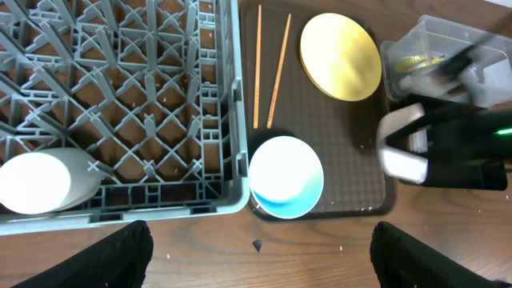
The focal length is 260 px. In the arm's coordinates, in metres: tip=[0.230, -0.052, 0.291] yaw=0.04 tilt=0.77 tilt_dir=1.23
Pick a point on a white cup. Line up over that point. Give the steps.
White cup: pixel (49, 183)
Going straight down, the gripper lands at: (194, 218)
Error right in the picture ≈ -0.135 m
Error up in the picture ≈ 0.031 m
Picture right, in the arm's axes = (cos(yaw), sin(yaw)) = (cos(0.04), sin(0.04)) = (0.999, 0.040)
Picture up, in the arm's axes = (-sin(yaw), cos(yaw)) = (-0.040, 0.999)
Move = error right × picture right + error up × picture up = -0.135 × (0.999, 0.040) + 0.031 × (-0.040, 0.999) = (-0.136, 0.026) m
Target = tip + move = (0.230, -0.052) + (-0.136, 0.026) = (0.094, -0.026) m
Length of the move = √((-0.136)² + 0.026²) = 0.138 m
Already lined up (within 0.02 m)? 0.138 ≥ 0.02, so no
